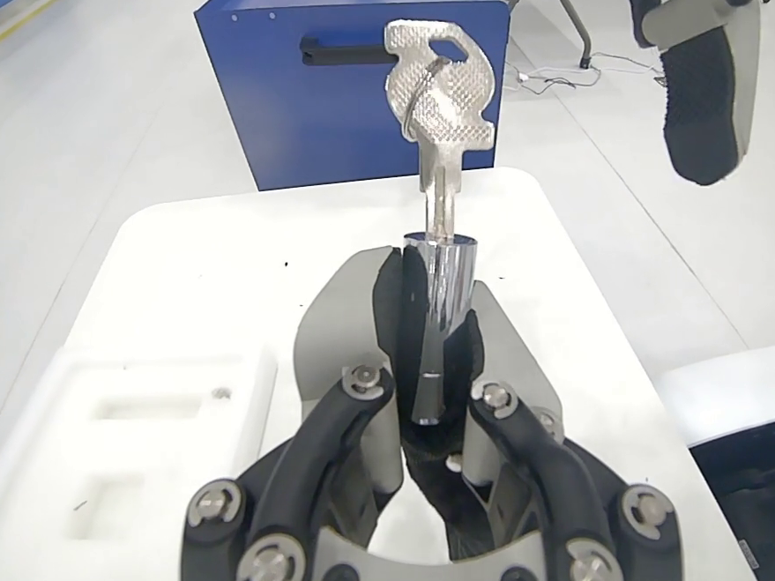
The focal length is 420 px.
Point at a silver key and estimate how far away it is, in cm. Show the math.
Location: (439, 99)
Edge pixels: (438, 21), (442, 242)
Span in the image = √((442 - 438)² + (242 - 21)²) = 221 px
Real span ≈ 5.8 cm
Distance from the camera = focal length · real span / span in the image = 420 · 5.8 / 221 = 11.0 cm
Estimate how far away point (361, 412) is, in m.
0.08
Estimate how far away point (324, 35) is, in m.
0.54
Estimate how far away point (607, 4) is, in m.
3.19
